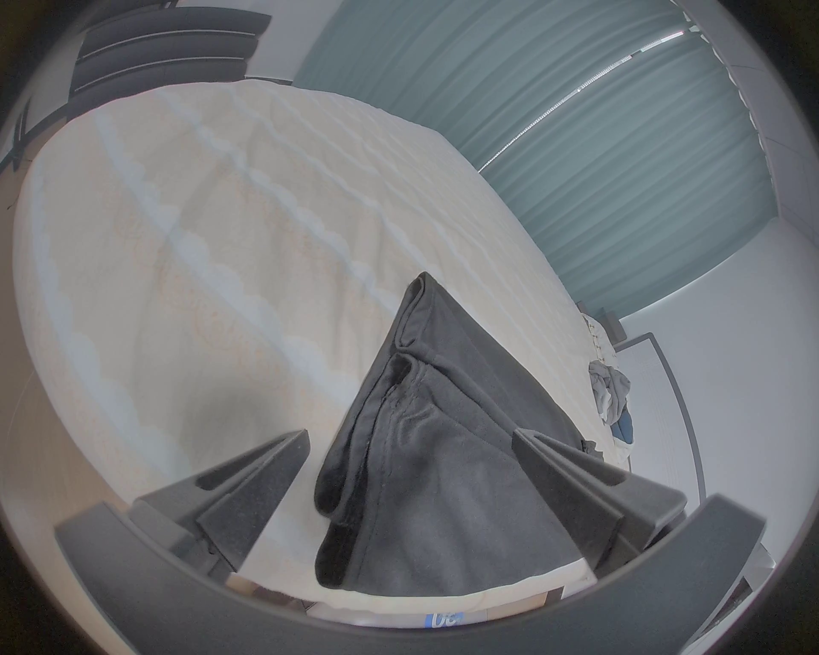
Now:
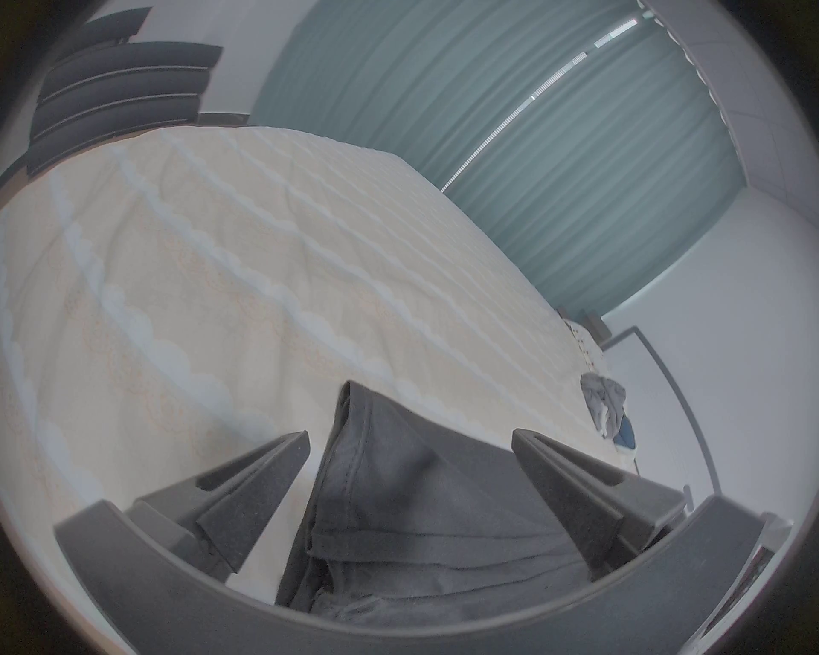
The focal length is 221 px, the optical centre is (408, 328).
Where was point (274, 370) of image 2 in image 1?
[373, 248]
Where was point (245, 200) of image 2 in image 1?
[339, 145]
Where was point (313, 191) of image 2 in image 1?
[382, 150]
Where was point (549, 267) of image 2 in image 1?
[574, 260]
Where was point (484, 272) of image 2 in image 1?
[512, 245]
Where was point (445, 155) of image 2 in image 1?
[485, 138]
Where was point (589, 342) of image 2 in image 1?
[603, 339]
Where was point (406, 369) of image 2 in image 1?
[453, 281]
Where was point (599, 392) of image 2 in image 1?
[604, 379]
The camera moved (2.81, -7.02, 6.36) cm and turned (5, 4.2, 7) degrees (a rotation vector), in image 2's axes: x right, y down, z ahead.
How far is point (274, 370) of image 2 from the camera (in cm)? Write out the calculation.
Match in image 1: (373, 248)
Lens distortion: too large to triangulate
Estimated depth ≈ 11.4 cm
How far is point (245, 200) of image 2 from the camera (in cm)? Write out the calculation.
Match in image 1: (339, 145)
Lens distortion: too large to triangulate
Estimated depth ≈ 16.3 cm
